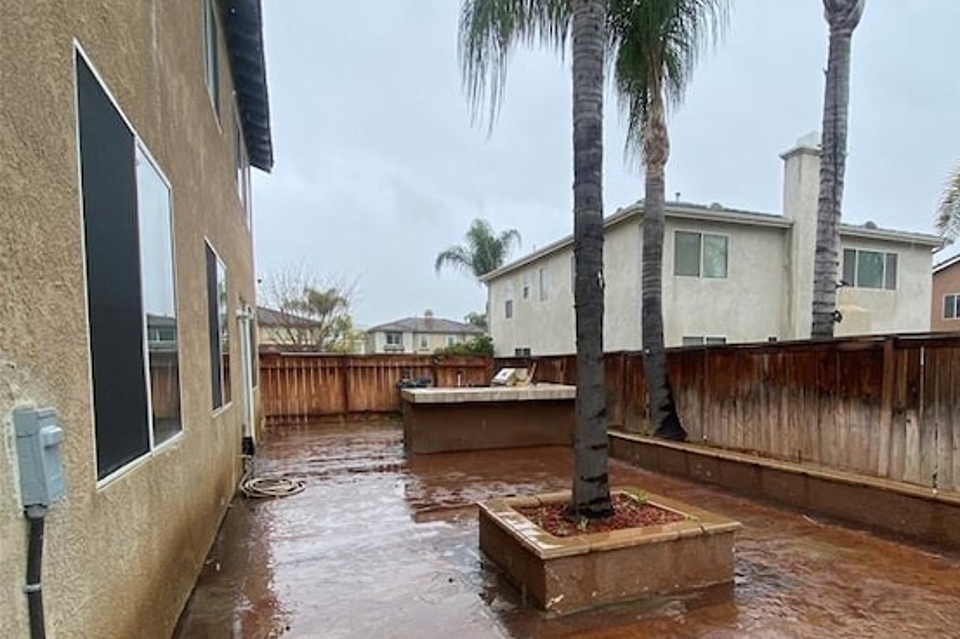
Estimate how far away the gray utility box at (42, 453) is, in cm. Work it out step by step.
Opposite edges: (36, 408), (43, 510)
Actual size ~ 24.5 cm
Apparent size = sqrt((43 - 36)**2 + (510 - 408)**2) = 102 px
Focal length ~ 630 px
Distance from the camera = focal length * actual size / apparent size = 630 * 24.5 / 102 = 151.3 cm
